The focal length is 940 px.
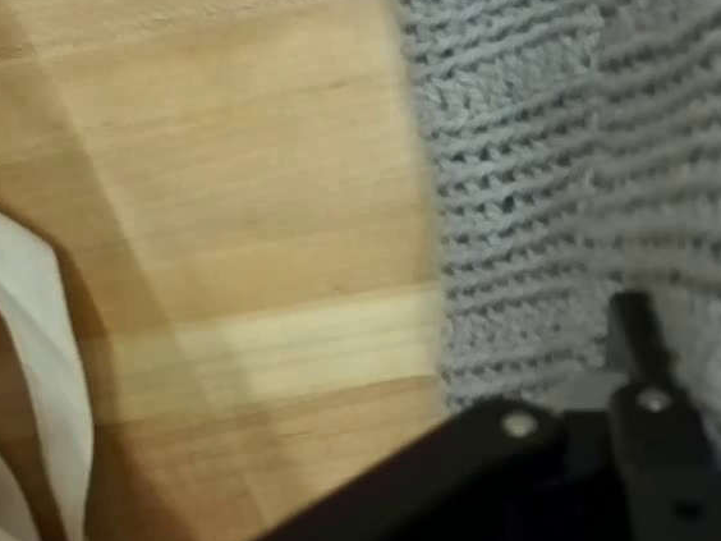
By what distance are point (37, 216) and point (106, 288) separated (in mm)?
27

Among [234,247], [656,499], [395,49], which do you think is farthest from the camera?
[234,247]

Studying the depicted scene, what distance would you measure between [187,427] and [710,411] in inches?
7.50

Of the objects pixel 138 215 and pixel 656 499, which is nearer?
pixel 656 499

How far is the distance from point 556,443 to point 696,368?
0.030 meters

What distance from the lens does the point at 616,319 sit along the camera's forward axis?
0.153 m

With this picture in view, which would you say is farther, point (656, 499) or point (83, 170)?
point (83, 170)

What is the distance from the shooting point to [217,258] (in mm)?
272

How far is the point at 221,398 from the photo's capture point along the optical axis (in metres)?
0.283

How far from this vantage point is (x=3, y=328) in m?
0.288

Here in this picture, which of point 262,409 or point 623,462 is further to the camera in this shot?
point 262,409

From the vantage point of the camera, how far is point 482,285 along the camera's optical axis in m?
0.245

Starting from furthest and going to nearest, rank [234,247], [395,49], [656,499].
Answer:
[234,247] → [395,49] → [656,499]

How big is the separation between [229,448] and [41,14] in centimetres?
13.0

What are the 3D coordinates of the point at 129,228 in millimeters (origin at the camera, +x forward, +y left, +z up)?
(274, 63, 12)

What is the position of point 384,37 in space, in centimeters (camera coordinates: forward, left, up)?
(24.6, -0.7, 6.1)

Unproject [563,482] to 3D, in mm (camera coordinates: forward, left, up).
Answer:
(117, -26, -27)

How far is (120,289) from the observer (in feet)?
0.916

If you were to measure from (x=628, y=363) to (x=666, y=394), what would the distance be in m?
0.015

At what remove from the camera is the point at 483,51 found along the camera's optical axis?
0.746ft

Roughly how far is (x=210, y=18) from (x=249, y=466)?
0.129 meters

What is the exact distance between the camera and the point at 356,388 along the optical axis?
0.275 m

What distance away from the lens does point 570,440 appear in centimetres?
12.2
